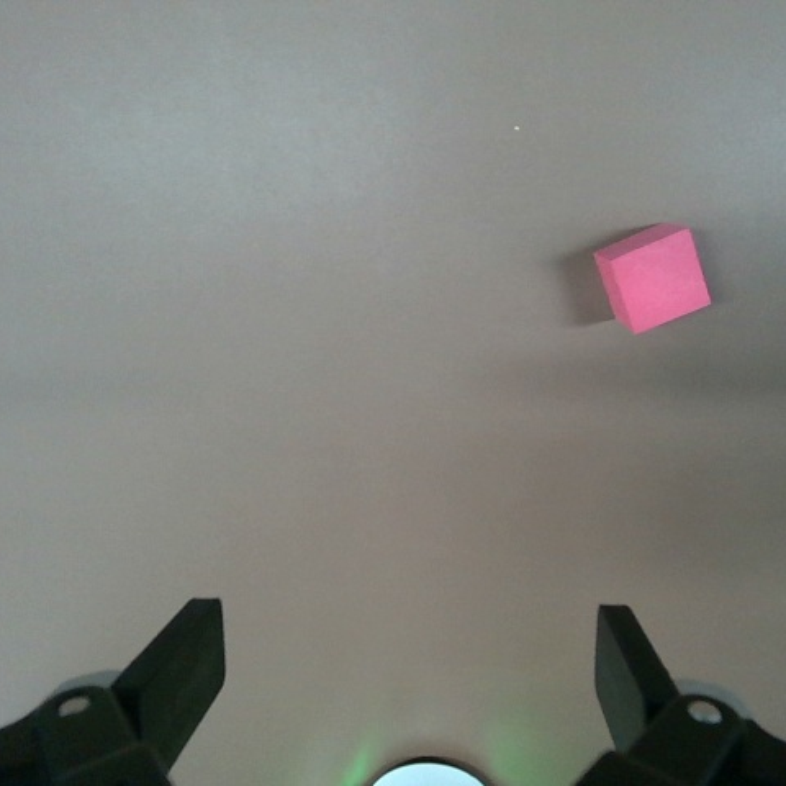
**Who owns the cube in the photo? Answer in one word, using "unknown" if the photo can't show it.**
Unknown

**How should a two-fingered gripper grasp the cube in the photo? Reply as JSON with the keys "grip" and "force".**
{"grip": "turn the fingers to line up with two opposite side faces", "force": "gentle but firm"}

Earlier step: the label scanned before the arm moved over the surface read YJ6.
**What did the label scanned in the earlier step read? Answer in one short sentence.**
The scanned label read YJ6.

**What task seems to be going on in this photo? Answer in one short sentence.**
The gripper seems to be getting ready to pick up the pink cube.

**Is the pink cube seen at (652, 279) to the gripper's left or to its right? Answer in a sentence.**
Relative to the gripper, the pink cube seen at (652, 279) is on the right.

**Say whether I should move up or down, in my camera's view, to point at the pink cube seen at (652, 279). Answer in a sentence.**
In the wrist camera image, pointing straight at the pink cube seen at (652, 279) requires the gripper to move up.

